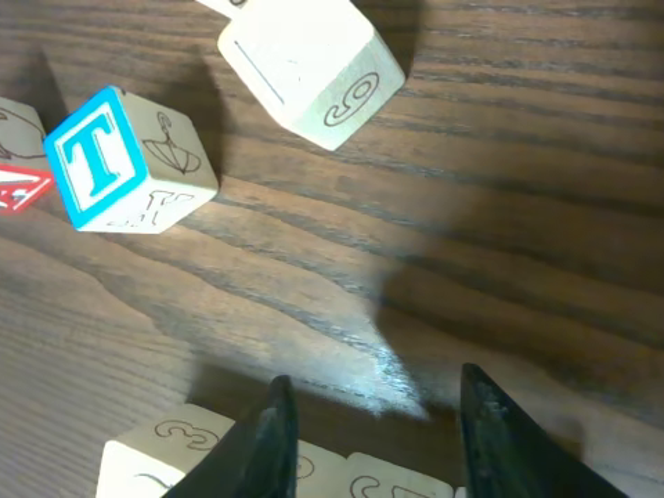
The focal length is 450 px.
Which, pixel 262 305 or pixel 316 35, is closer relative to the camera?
pixel 316 35

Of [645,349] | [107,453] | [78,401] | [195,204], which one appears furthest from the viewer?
[78,401]

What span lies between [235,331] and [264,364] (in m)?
0.014

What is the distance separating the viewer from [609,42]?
0.103m

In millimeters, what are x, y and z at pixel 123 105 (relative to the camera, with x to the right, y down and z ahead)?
(-55, -38, 123)

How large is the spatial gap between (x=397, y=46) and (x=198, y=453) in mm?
124

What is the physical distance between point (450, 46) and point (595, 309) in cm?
7.7

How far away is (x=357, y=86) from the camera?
0.108m

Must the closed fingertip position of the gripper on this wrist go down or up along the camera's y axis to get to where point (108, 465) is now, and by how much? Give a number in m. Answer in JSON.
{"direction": "down", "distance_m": 0.024}

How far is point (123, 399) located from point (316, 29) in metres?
0.138

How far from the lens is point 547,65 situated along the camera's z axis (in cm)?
10.8

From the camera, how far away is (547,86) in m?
0.108

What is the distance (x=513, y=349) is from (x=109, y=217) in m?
0.114

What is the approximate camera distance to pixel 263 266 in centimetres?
14.0

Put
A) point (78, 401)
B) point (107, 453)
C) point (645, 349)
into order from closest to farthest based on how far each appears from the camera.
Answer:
point (645, 349), point (107, 453), point (78, 401)

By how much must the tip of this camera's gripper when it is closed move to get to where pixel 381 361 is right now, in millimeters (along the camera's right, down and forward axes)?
(7, -3, 31)

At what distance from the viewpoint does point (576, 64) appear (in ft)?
0.346

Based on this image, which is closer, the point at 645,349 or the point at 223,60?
the point at 645,349

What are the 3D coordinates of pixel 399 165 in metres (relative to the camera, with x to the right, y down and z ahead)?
(0.019, -0.023, 0.123)

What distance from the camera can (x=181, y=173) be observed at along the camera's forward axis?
0.132 meters

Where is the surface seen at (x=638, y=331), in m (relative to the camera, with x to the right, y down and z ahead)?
(0.072, 0.019, 0.100)

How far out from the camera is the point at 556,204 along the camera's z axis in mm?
107

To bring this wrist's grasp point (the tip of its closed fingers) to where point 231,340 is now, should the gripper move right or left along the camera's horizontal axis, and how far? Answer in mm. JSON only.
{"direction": "left", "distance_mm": 38}

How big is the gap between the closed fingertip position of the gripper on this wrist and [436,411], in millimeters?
34

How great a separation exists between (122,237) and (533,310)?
13.6 centimetres

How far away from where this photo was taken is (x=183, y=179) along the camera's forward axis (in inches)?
5.16

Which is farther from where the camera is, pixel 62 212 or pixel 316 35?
pixel 62 212
